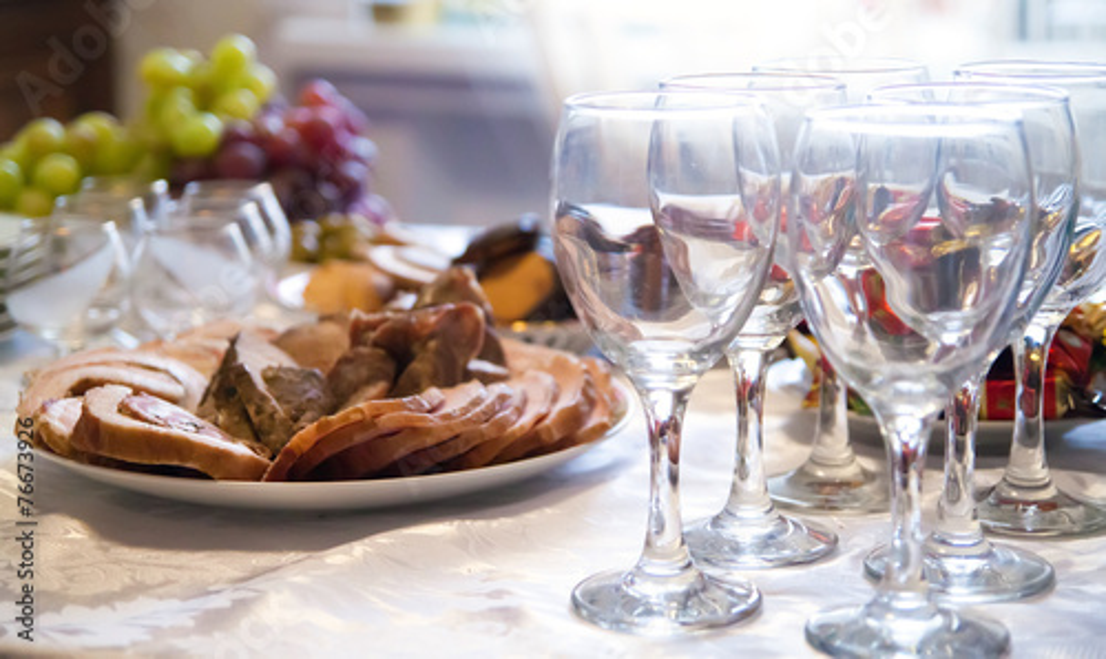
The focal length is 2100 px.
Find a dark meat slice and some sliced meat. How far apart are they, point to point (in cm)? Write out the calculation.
Dark meat slice: at (264, 392), depth: about 91.9 cm
Sliced meat: at (160, 436), depth: about 87.4 cm
Gap across the image: about 4.1 cm
Depth gap = 91.9 - 87.4 = 4.5 cm
Distance = sqrt(gap across the image^2 + depth gap^2) = sqrt(4.1^2 + 4.5^2) = 6.1 cm
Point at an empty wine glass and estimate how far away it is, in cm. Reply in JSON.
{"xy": [664, 299], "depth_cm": 75.7}
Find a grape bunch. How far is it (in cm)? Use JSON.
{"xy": [301, 155], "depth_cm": 153.3}
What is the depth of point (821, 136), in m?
0.723
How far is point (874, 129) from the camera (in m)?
0.713
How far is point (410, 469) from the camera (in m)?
0.903
